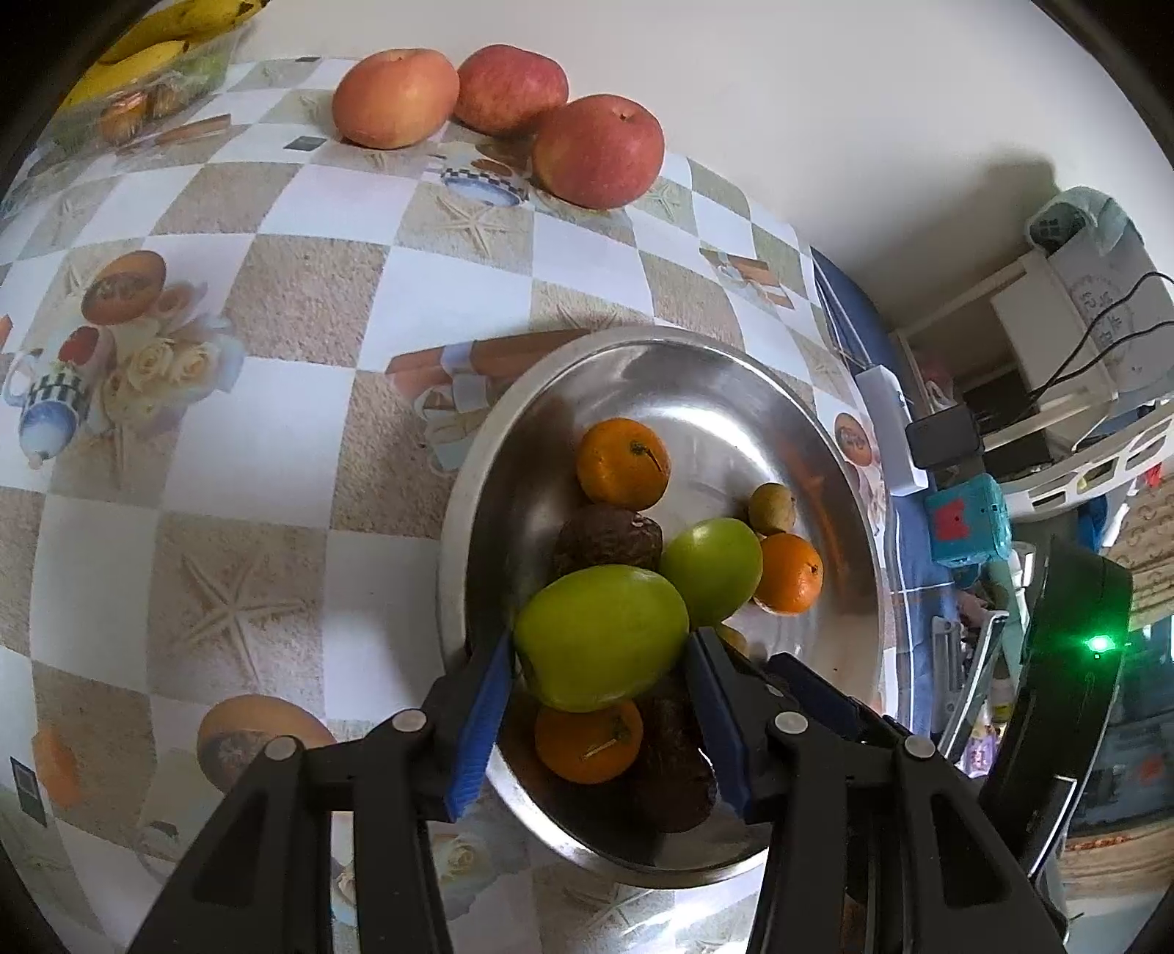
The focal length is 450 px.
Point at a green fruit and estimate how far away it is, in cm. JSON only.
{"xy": [601, 634], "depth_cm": 10.6}
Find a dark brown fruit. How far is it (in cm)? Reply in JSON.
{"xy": [601, 534], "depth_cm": 14.2}
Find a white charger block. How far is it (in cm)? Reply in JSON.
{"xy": [886, 405], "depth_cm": 31.7}
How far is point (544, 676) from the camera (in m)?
0.108
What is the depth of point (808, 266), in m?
0.347
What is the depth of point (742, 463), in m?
0.220
